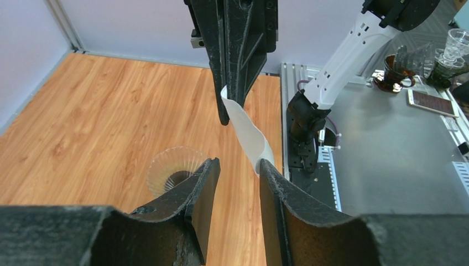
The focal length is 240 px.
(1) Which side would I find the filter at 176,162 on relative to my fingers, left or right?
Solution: left
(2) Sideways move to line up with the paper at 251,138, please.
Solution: right by 0.4 inches
